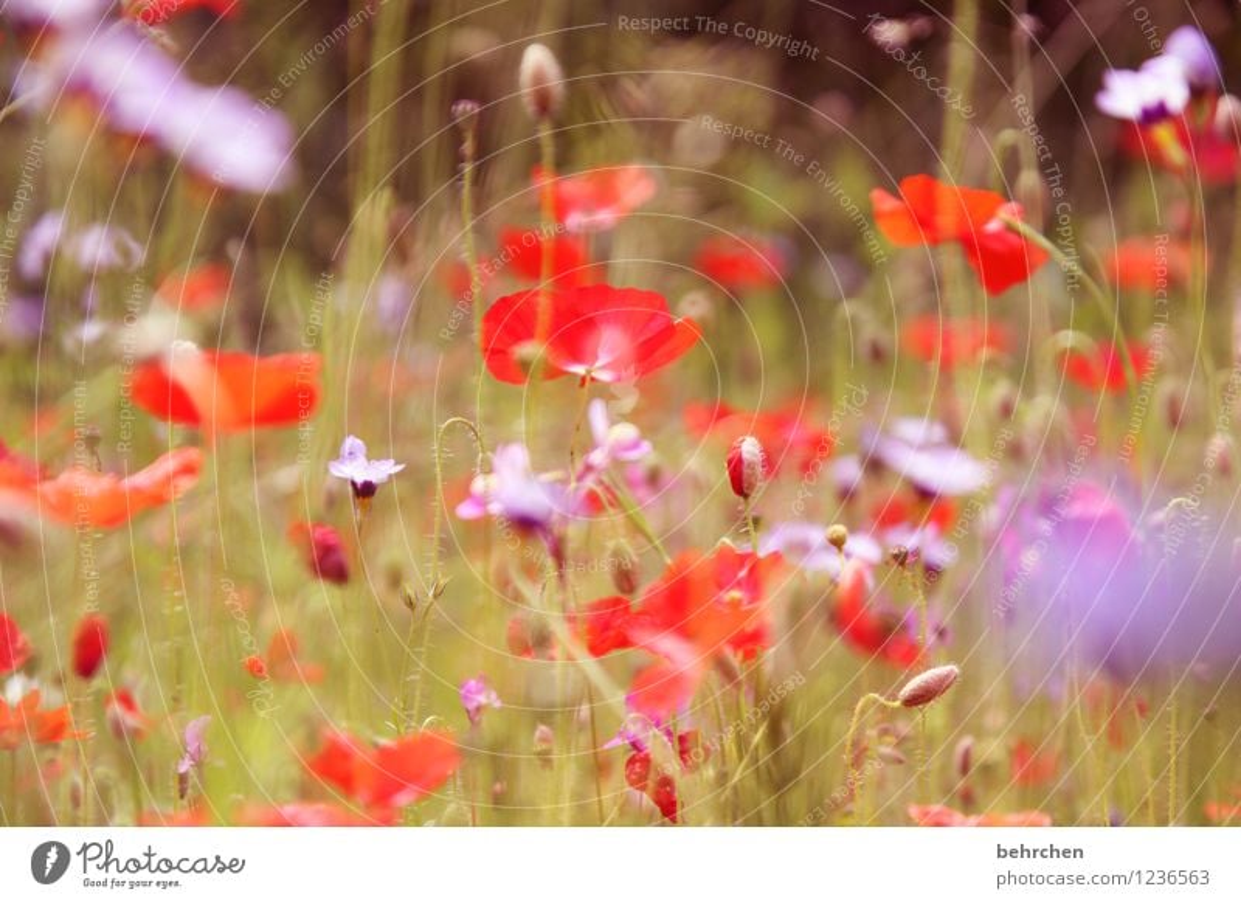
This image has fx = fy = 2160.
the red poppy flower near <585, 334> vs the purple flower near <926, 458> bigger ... red poppy flower
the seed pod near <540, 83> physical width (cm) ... 1.3
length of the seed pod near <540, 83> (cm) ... 2.2
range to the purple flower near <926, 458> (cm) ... 64.9
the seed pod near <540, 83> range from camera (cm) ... 62.3
